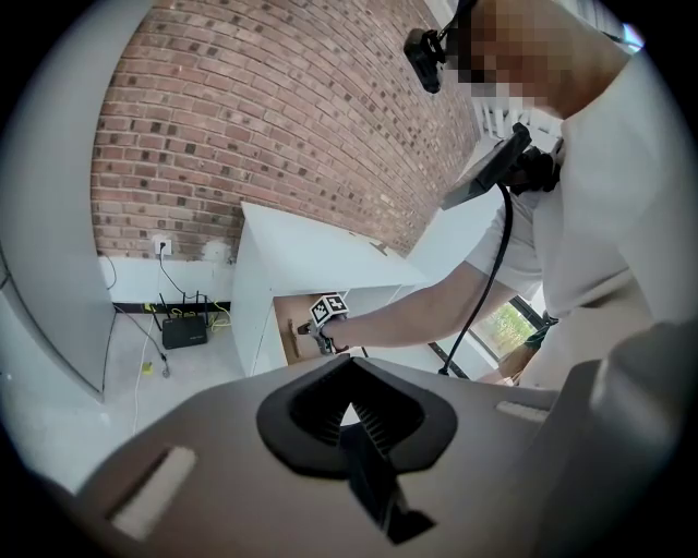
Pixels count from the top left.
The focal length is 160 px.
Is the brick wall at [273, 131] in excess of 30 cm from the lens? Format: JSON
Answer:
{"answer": true}
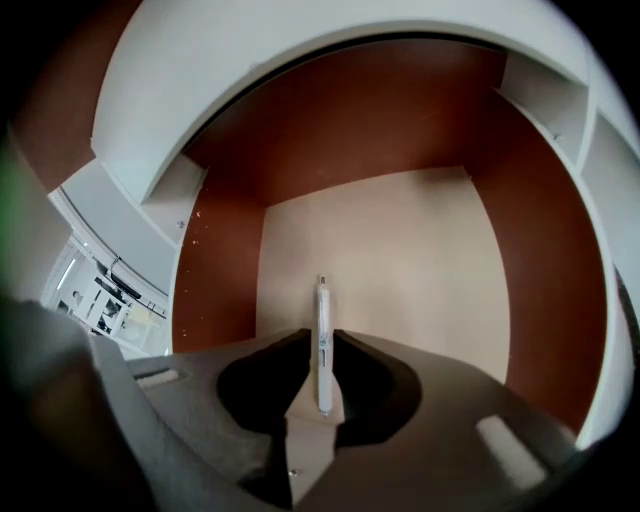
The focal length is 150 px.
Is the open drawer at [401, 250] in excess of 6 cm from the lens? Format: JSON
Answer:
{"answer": true}
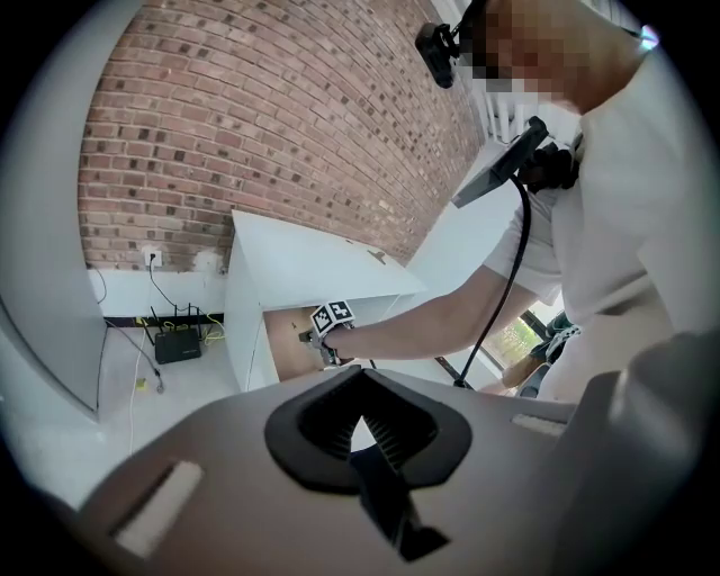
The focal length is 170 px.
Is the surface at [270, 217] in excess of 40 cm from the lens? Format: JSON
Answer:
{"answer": true}
